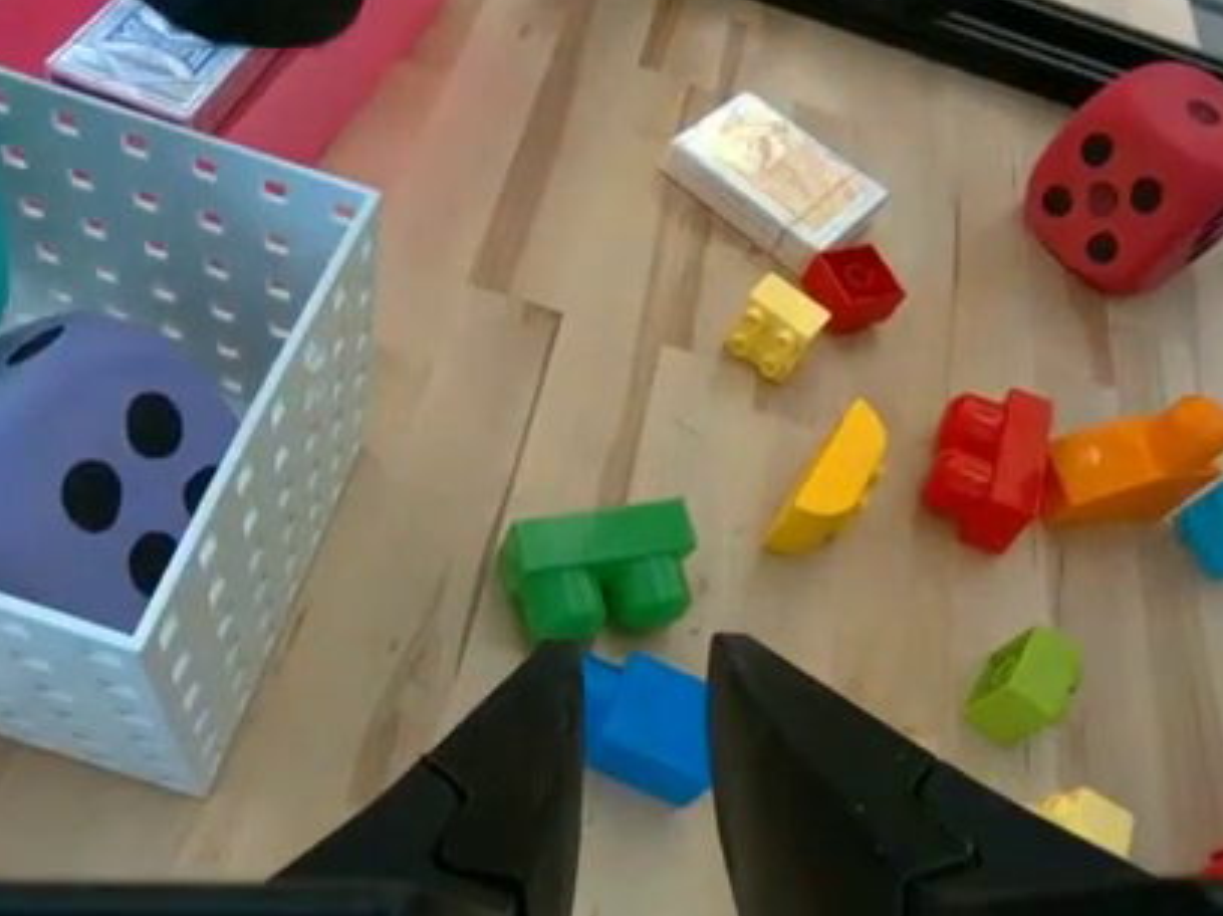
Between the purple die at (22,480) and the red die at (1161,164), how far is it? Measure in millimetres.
489 millimetres
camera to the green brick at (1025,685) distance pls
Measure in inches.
13.2 inches
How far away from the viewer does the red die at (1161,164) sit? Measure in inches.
17.8 inches
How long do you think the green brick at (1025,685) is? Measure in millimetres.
45 millimetres
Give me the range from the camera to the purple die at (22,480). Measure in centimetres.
22.1 centimetres
